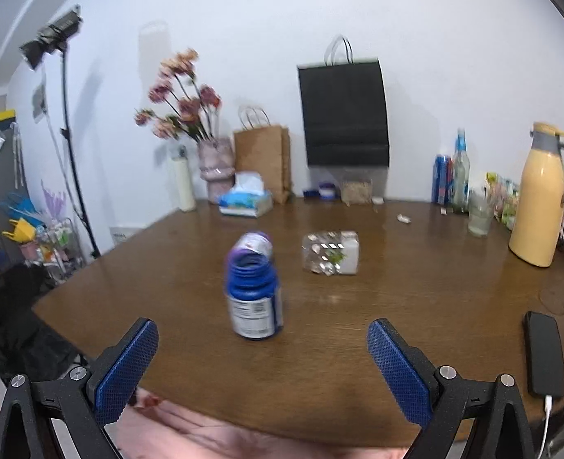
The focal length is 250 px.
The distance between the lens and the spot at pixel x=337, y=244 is 0.392 m.
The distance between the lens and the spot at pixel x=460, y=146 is 0.642 m.
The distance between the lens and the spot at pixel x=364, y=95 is 0.611 m.
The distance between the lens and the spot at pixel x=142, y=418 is 0.230 m.
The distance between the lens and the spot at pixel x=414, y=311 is 0.303 m.
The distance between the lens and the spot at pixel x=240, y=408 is 0.196 m.
